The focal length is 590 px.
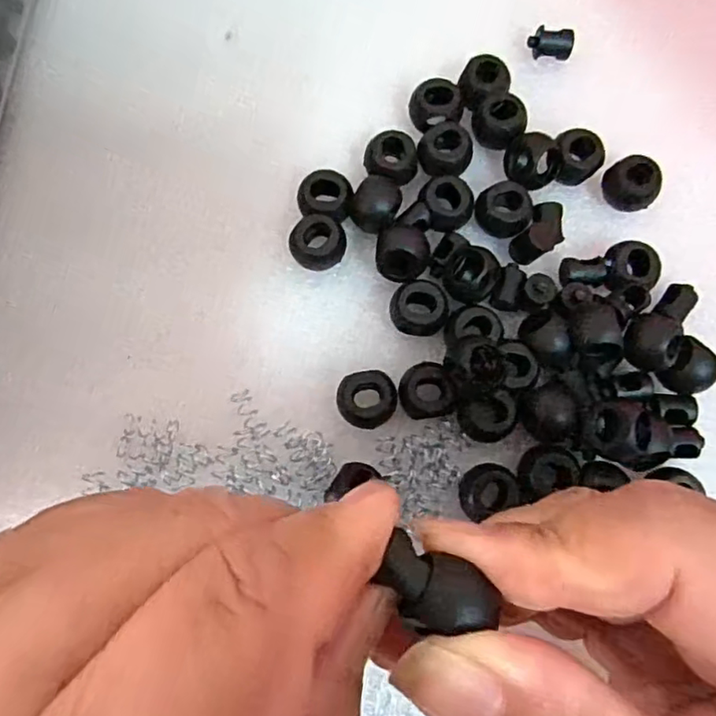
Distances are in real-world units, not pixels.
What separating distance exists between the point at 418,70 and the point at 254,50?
0.196 ft

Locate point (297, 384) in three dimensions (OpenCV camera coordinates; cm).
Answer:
(-1.9, 0.9, 18.9)

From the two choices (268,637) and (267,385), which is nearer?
(268,637)

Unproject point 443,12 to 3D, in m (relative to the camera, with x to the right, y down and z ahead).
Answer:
(0.031, -0.126, 0.216)

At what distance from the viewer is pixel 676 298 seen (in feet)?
0.62

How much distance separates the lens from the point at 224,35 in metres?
0.21

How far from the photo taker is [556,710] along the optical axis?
9.1 centimetres

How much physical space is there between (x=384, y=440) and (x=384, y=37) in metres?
0.15

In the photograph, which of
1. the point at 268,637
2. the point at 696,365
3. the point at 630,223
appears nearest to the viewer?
the point at 268,637

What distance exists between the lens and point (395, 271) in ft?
0.61

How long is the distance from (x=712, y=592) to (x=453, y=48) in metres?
0.20

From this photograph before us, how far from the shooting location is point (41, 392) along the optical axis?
184 millimetres

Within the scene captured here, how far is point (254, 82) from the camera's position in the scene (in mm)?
213

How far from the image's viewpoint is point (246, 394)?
7.24 inches

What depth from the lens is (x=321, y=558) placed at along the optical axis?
0.09 m

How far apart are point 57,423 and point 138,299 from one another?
0.05m

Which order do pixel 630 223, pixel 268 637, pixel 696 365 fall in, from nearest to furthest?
pixel 268 637, pixel 696 365, pixel 630 223

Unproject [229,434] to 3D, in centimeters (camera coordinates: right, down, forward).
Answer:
(-3.9, 2.3, 18.1)

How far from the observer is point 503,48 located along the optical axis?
0.701ft

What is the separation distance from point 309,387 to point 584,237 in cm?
10.6

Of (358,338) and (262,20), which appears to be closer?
(358,338)

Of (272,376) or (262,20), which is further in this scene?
(262,20)

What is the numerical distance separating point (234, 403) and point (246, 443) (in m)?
0.01
